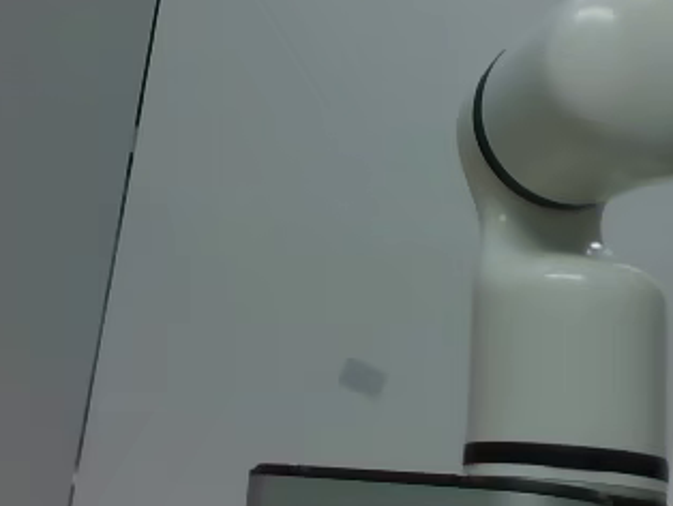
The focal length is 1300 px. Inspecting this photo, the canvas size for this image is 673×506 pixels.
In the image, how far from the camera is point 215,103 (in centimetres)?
97.1

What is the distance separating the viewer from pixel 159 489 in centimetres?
93.5

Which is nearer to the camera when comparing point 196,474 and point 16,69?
point 16,69

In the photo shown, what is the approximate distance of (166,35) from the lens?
3.243 feet

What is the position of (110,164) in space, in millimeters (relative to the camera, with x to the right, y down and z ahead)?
(-165, -65, 945)

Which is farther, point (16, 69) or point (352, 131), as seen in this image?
point (352, 131)

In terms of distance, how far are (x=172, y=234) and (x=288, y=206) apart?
0.296 feet

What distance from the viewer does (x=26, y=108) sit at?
2.718 ft

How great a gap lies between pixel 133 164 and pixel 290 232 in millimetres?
135

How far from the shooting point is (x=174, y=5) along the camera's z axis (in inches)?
38.99

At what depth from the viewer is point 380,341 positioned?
0.918 m

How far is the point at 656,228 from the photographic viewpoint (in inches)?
35.11

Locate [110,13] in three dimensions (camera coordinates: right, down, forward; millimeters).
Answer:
(-162, -172, 923)

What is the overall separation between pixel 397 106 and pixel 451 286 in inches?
5.36

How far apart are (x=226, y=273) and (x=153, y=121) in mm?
132

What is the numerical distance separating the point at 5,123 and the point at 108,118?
0.457 ft

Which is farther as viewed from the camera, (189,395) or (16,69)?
(189,395)

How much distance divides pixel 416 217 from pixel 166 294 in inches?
7.59

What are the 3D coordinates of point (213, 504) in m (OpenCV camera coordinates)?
(-0.087, 0.179, 0.926)

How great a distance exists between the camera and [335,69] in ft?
3.135

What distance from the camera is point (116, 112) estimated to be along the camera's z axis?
3.108 ft
